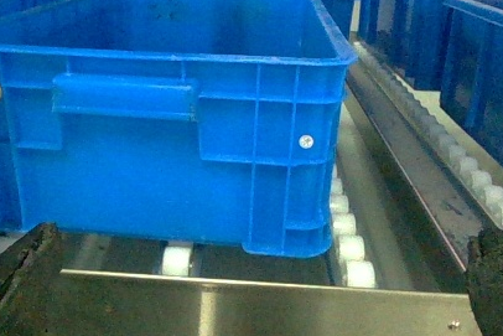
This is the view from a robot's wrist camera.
1. Determine if the end effector, advanced 5.2in along its pointing direction, would still be short of the rail near (257, 313). Reply YES or NO.
YES.
